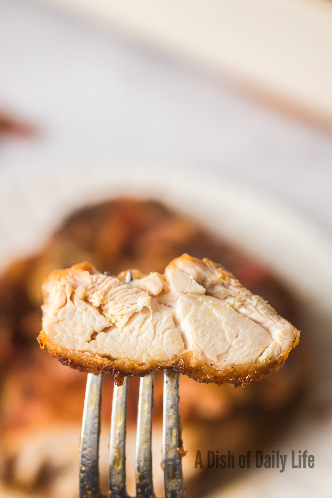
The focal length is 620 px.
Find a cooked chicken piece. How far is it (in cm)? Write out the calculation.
Location: (163, 323)
Opposite edges: (42, 310), (297, 337)
Size in the image = sqrt((297 - 42)**2 + (337 - 310)**2) = 256 px
Actual size ~ 5.8 cm
Depth = focal length * actual size / size in the image = 620 * 5.8 / 256 = 14.0 cm
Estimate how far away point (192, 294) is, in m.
0.141
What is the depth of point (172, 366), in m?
0.138
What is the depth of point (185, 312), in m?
0.140
